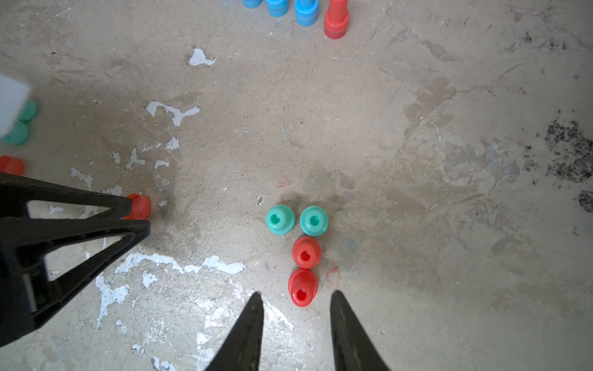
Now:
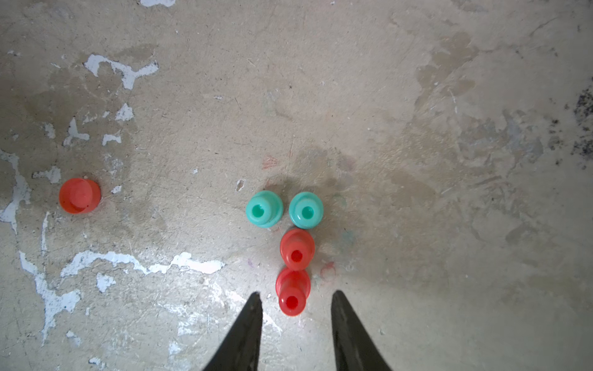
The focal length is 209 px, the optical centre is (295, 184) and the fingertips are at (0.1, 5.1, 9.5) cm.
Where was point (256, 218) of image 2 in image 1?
[273, 224]
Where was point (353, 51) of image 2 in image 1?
[351, 94]
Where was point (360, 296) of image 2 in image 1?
[361, 298]
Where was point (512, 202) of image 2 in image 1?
[495, 216]
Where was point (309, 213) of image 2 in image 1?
[315, 221]
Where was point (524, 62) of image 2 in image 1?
[496, 99]
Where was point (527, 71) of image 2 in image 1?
[499, 106]
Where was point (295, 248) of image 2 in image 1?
[304, 250]
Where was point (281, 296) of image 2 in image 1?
[292, 291]
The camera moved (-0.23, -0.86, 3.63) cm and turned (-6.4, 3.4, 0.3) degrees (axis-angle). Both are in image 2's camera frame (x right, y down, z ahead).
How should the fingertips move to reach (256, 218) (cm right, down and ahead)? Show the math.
Same point in image 1: (273, 224)
Lens distortion: small, but non-square pixels can throw off triangulation
Estimated depth: about 13.3 cm
Right of the camera: about -2.5 cm
Down from the camera: about 2.0 cm
Offset = (right, down, depth) - fingertips = (-2.5, 2.0, 13.3) - (0.1, 5.1, 9.5) = (-2.6, -3.1, 3.8) cm
Is that point where the fingertips would close? no
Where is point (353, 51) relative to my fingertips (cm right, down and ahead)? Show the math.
Same point in image 1: (351, 94)
Lens distortion: small
Corrected for the turn = (351, 94) rotated by (6.4, -3.4, -0.3) degrees = (340, 66)
Disparity in y = 66 - 51 = 15 px
Pixels from centre = 66 - 184 = -118 px
Depth = (focal length * move down - pixels from centre * move ahead) / disparity = (209 * (-0.86) - (-118) * 3.63) / 15 = (-179.74 - (-428.34)) / 15 = 248.6 / 15 = 16.6 cm
Right of the camera: about 4.6 cm
Down from the camera: about -9.9 cm
Offset = (right, down, depth) - fingertips = (4.6, -9.9, 16.6) - (0.1, 5.1, 9.5) = (4.5, -15.0, 7.1) cm
Is that point where the fingertips would close? no
